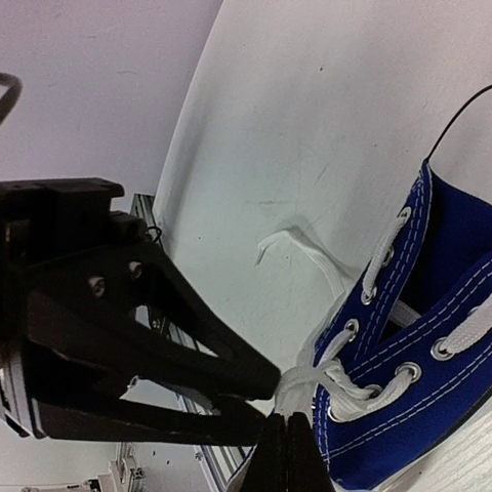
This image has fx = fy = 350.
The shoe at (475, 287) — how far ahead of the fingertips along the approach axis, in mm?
Roughly 28 mm.
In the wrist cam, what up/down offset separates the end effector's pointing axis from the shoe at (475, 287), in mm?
Up 28 mm.
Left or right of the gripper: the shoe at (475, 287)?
Right.
